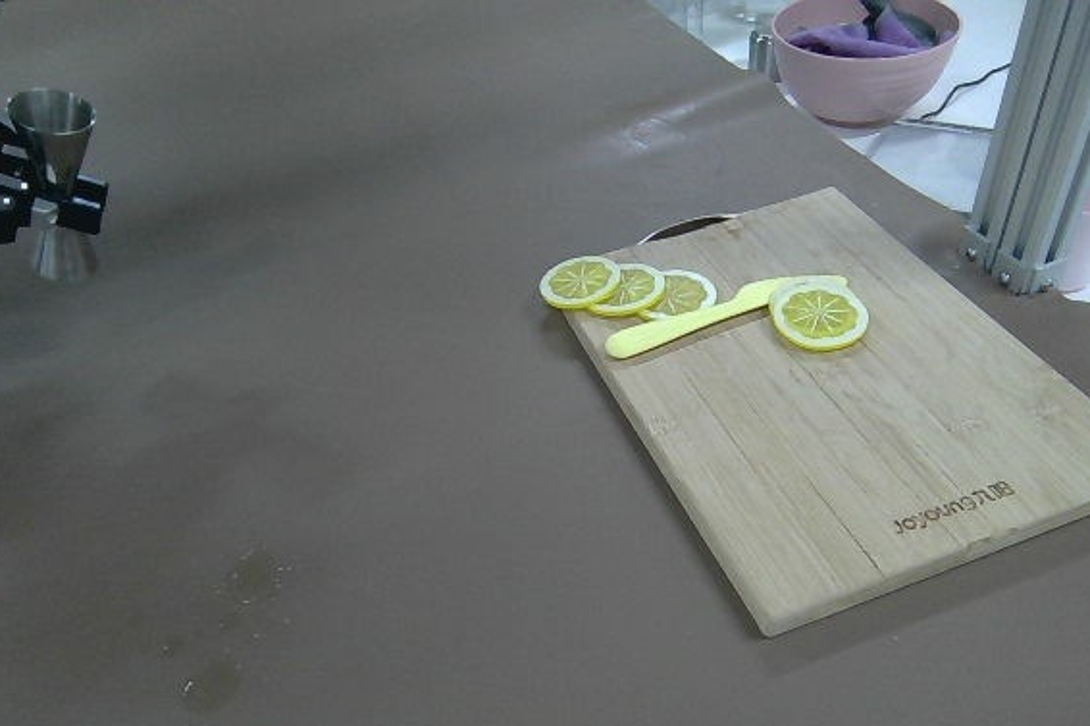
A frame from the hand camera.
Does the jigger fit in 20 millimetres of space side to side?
no
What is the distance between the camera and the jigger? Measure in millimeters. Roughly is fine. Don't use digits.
five hundred forty-two millimetres
